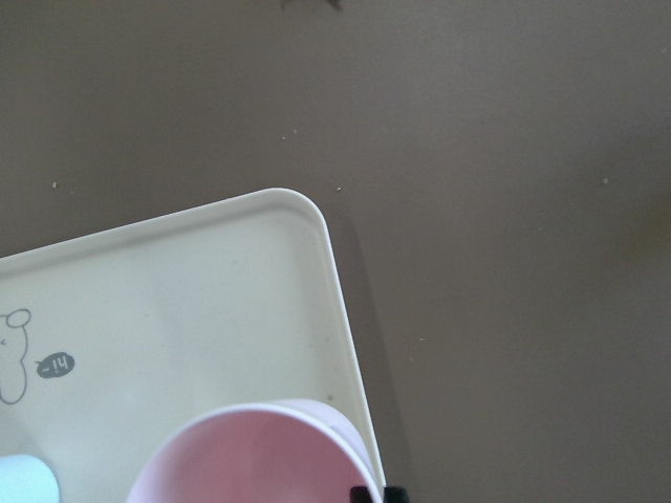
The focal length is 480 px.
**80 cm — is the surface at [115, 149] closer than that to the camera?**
Yes

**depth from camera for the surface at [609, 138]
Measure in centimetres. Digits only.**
29.8

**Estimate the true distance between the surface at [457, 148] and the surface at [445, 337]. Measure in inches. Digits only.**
4.7

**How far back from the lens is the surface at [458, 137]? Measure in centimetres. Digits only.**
31.2

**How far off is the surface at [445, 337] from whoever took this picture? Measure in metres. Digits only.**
0.295

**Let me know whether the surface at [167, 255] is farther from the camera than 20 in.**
No

